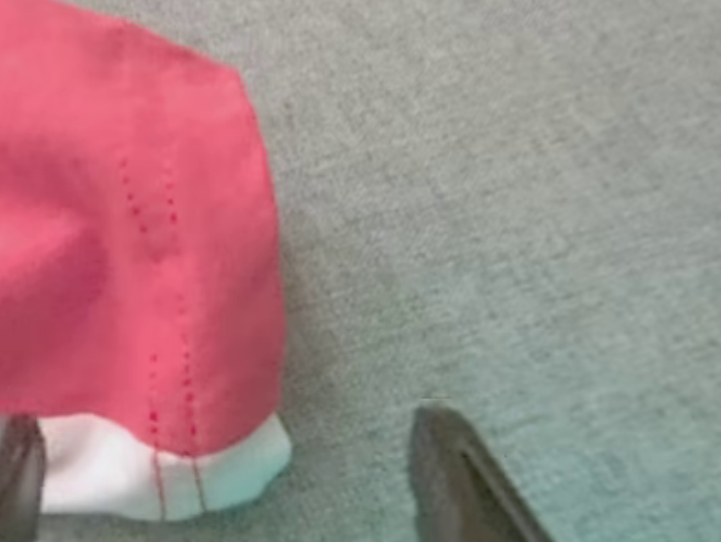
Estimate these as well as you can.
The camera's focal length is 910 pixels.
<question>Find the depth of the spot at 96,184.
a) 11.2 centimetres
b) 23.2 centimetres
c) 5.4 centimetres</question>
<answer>a) 11.2 centimetres</answer>
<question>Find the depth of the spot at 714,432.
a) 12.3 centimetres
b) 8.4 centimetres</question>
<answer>a) 12.3 centimetres</answer>
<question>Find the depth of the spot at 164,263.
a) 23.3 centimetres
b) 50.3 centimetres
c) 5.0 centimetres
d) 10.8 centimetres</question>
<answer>d) 10.8 centimetres</answer>
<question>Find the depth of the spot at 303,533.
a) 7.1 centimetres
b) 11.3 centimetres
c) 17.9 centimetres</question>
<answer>b) 11.3 centimetres</answer>
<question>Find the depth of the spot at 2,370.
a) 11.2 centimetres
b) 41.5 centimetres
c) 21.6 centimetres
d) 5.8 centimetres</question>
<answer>a) 11.2 centimetres</answer>
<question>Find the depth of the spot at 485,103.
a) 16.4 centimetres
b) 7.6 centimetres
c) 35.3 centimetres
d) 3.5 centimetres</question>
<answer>a) 16.4 centimetres</answer>
